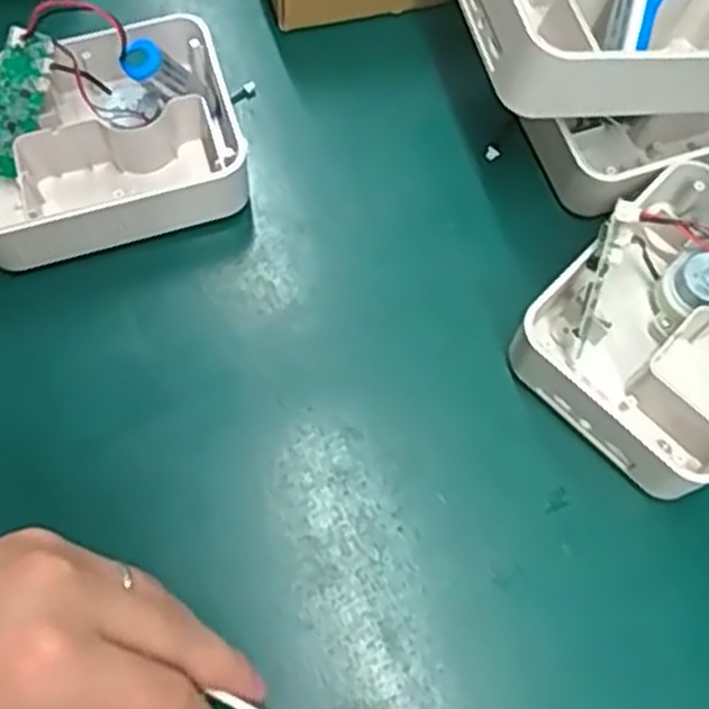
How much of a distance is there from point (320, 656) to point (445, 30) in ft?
1.064

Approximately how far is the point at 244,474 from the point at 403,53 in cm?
24.3

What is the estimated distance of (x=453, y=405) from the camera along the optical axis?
0.409 m

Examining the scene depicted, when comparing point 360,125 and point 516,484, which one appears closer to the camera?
point 516,484

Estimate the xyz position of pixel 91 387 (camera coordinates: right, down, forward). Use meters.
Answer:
(-0.119, 0.014, 0.405)

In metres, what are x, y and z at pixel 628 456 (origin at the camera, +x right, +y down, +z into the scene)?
(0.114, 0.041, 0.382)

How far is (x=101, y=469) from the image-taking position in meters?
0.389

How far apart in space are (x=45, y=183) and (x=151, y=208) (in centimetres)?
6.8

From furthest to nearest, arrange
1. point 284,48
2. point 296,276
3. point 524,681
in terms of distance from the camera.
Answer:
point 284,48 > point 296,276 > point 524,681

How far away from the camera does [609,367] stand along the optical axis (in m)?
0.406

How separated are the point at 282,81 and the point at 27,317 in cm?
18.2

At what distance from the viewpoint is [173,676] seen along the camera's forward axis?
29.3 cm

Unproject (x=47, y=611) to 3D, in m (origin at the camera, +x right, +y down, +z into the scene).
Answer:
(-0.092, 0.076, 0.277)

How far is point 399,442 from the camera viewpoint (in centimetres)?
40.2

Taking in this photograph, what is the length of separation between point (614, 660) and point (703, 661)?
3.6cm

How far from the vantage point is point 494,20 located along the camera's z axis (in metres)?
0.376

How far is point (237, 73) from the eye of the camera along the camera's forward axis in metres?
0.459

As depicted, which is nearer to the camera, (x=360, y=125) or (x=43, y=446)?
(x=43, y=446)

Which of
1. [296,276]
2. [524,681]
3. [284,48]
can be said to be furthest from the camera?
[284,48]

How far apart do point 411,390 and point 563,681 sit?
130 mm

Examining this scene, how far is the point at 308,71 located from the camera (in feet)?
1.546

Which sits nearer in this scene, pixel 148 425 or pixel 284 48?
pixel 148 425

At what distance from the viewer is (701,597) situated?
1.239ft
